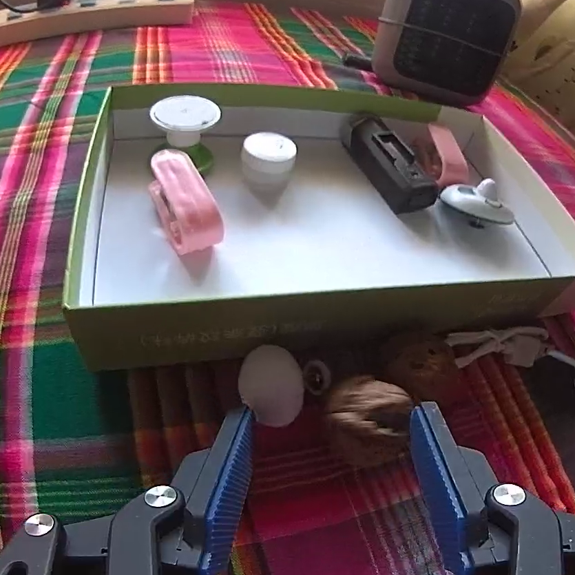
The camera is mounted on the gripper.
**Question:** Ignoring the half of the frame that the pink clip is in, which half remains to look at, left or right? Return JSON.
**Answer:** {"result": "right"}

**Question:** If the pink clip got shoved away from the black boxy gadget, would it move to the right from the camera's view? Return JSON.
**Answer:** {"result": "no"}

